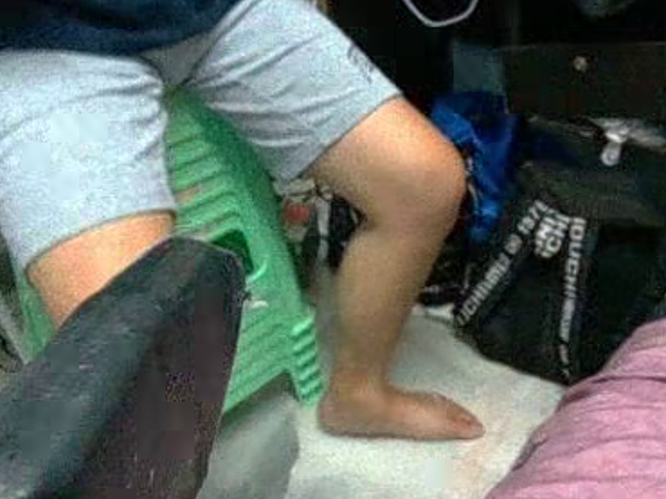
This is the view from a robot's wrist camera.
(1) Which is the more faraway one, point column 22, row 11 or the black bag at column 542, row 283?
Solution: black bag at column 542, row 283
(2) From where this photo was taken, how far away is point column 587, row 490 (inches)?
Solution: 19.1
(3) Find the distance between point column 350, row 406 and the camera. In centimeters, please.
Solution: 101.4
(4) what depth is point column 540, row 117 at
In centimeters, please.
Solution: 104.6
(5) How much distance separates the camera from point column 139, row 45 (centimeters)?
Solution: 75.5
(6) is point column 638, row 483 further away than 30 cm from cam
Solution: Yes
